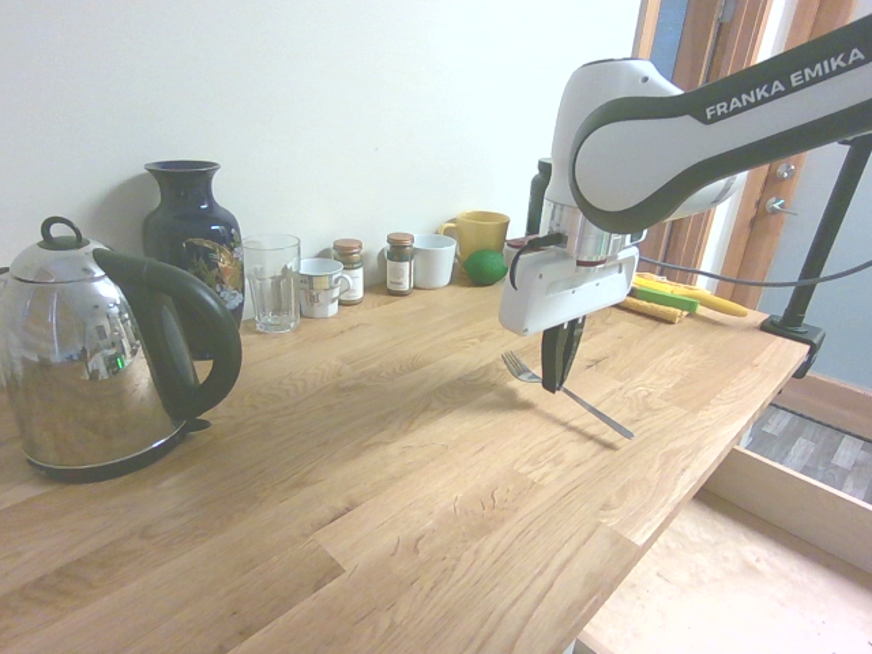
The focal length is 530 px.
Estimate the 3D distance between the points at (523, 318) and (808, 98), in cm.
27.8
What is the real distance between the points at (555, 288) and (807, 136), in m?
0.256
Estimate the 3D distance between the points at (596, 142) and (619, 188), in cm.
3.9
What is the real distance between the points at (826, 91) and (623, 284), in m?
0.328
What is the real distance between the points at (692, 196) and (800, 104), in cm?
9.1
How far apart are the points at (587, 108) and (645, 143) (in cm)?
13.2
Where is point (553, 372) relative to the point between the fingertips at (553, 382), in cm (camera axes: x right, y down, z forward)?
-0.4, -1.3, -2.0
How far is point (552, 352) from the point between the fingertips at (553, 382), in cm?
5.0
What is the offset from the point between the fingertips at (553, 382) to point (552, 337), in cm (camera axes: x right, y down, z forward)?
-1.1, -5.5, -4.1
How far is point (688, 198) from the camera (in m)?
0.391
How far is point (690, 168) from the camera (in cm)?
36.1
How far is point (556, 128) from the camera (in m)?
0.517
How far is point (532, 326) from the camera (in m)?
0.536
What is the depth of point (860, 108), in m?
0.302
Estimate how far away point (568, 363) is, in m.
0.624
